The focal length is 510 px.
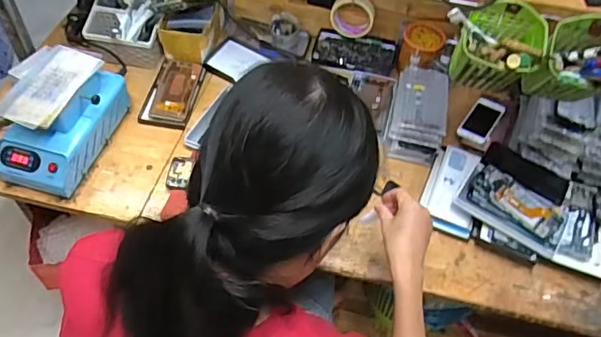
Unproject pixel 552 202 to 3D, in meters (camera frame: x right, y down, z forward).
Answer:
(0.422, 0.057, 0.860)

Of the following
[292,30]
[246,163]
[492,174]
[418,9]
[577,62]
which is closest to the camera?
[246,163]

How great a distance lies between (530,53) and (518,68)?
26 millimetres

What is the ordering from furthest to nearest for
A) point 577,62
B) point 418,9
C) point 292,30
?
1. point 292,30
2. point 418,9
3. point 577,62

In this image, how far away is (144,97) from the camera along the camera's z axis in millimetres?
1014

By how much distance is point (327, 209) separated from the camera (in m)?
0.44

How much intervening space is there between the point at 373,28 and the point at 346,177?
0.73 m

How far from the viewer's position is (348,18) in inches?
41.07

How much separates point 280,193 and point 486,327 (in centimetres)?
129.6

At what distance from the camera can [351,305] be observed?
1.33 metres

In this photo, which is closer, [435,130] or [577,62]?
[577,62]

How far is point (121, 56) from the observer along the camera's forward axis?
1.03m

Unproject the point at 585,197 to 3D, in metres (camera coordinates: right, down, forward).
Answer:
(0.489, 0.049, 0.882)

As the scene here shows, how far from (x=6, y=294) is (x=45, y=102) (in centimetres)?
87.0

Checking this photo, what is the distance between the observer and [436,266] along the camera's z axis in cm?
84.1

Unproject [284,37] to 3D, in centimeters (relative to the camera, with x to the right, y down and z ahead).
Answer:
(-3.4, -28.1, 109.9)

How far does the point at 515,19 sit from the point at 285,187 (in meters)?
0.43

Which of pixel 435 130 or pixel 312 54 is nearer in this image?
pixel 435 130

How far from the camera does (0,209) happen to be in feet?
5.07

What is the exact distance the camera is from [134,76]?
1027mm

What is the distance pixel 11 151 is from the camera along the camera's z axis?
2.843 feet

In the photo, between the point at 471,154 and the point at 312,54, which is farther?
the point at 312,54

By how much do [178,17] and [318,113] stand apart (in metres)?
0.73
